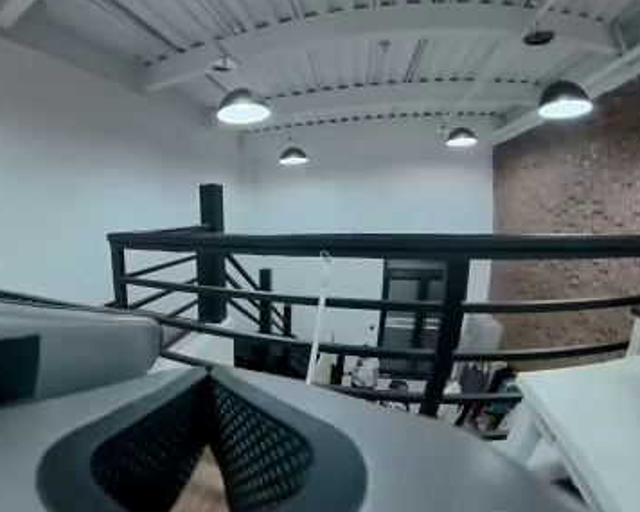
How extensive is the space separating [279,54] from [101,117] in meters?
1.959

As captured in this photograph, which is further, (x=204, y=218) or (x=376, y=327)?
(x=376, y=327)

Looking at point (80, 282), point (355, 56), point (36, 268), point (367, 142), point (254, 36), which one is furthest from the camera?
point (367, 142)

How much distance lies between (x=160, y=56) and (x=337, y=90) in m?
2.715

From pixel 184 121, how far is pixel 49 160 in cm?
232.2

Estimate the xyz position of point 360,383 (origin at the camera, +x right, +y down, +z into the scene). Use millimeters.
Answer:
(842, 2349, 5090)

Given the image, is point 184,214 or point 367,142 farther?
point 367,142

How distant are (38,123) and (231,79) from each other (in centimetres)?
265.4

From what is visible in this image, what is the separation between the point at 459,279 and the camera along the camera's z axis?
0.902 metres

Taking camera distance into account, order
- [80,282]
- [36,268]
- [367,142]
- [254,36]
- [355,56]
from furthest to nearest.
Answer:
[367,142] → [355,56] → [254,36] → [80,282] → [36,268]

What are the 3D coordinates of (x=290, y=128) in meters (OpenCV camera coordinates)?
(-0.536, -2.855, 5.774)

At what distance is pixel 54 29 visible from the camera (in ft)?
3.634

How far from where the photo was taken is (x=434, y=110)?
5340mm

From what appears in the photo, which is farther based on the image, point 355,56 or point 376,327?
point 376,327

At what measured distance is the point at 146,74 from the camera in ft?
7.670

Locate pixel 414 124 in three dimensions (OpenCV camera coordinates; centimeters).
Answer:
(214.0, -269.6, 567.1)

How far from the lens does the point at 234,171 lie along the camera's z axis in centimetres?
536.1

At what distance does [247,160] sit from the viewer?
19.462 ft

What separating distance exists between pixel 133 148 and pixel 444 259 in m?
3.129

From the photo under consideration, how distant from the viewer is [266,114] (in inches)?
91.07

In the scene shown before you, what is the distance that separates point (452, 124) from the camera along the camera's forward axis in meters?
5.597

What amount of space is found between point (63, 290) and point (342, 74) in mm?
4393

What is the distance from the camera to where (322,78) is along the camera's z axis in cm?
361.8
